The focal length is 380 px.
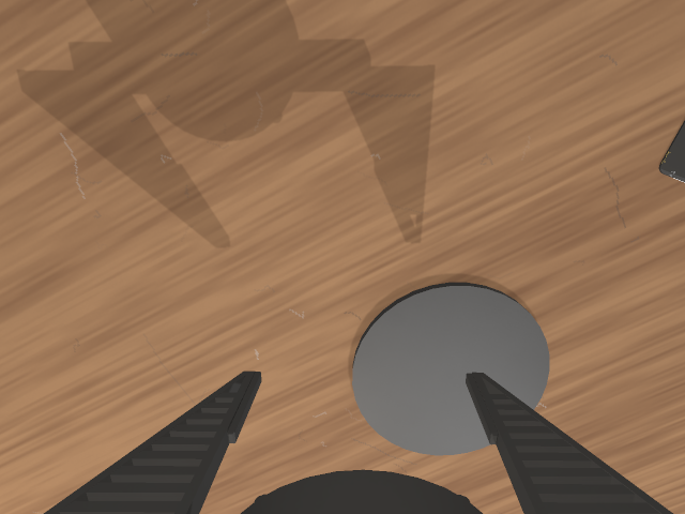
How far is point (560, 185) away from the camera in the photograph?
0.14 metres

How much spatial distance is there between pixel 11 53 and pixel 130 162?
50 mm

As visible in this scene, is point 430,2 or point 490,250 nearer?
point 430,2

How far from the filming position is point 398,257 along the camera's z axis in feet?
0.52

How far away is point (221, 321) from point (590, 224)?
6.41 inches

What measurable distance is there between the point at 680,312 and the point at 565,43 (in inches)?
5.09

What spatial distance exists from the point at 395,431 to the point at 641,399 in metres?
0.12

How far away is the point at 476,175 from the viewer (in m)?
0.14

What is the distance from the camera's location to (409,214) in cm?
15.1

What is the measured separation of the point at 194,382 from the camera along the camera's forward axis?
18.0cm

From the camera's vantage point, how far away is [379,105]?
13.9cm

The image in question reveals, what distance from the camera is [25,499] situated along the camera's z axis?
0.20m

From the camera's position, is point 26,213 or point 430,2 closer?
point 430,2

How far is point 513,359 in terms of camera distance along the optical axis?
166 millimetres

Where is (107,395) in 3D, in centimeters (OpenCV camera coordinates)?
(-10.8, 6.4, 18.4)

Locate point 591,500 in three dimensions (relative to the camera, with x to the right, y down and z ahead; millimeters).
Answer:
(58, 56, 83)

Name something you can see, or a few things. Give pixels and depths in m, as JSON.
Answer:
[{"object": "coaster", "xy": [436, 360], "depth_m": 0.167}]
